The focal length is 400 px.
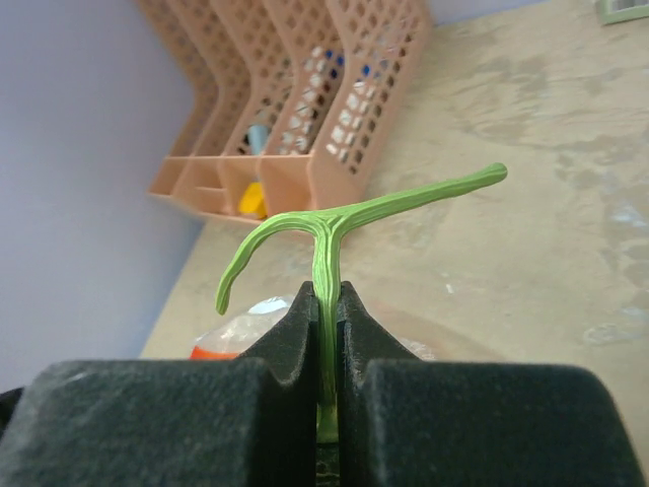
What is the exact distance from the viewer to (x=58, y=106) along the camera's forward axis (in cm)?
50.8

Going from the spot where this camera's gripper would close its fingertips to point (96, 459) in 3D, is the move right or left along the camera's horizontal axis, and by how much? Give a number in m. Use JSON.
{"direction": "left", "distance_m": 0.017}

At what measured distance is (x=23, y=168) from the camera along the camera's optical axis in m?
0.491

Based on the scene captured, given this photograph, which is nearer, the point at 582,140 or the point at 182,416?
the point at 182,416

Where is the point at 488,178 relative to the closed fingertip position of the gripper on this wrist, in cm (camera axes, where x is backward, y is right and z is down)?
(1.0, 5.6, -4.1)

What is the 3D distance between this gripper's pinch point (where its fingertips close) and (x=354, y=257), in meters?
0.271

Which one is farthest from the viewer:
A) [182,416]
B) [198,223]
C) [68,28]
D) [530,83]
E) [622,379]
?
[198,223]

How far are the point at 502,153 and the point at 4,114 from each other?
22.24 inches

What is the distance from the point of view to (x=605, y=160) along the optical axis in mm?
308

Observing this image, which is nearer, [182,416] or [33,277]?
[182,416]

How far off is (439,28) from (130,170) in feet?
1.533

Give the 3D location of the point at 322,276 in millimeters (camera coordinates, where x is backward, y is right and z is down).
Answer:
(-125, -3, 9)

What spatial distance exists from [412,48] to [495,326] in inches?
13.64

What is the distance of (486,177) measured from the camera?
0.140m

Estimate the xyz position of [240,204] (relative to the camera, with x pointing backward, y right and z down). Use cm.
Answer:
(-51.3, -11.6, -5.7)

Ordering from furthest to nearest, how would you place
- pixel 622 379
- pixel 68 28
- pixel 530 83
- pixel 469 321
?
1. pixel 68 28
2. pixel 530 83
3. pixel 469 321
4. pixel 622 379

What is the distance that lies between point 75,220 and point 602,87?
624 millimetres

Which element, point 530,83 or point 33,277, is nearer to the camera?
point 530,83

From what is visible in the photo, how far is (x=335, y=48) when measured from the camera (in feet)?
1.624

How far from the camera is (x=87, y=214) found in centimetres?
54.9

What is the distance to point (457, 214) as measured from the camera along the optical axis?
36.7 cm

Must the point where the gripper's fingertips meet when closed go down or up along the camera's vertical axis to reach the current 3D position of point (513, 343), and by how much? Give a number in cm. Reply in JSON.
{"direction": "down", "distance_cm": 5.4}

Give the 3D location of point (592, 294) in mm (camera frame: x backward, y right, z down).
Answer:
(-277, 184, 32)

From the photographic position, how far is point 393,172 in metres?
0.435

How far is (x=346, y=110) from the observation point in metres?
0.412

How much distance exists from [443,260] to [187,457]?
1.133 ft

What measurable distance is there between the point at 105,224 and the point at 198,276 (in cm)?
15.0
